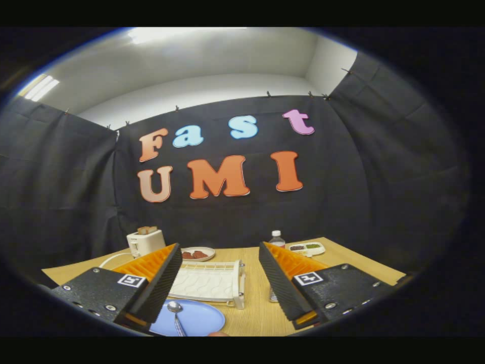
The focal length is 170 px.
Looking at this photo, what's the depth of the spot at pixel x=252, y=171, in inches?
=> 38.6
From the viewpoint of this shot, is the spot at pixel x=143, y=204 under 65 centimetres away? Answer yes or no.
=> no
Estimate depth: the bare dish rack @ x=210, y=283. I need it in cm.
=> 43.1
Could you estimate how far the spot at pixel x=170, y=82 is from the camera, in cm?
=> 167.0
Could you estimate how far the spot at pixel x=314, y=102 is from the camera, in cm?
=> 107.0
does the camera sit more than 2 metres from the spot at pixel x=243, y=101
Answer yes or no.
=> no
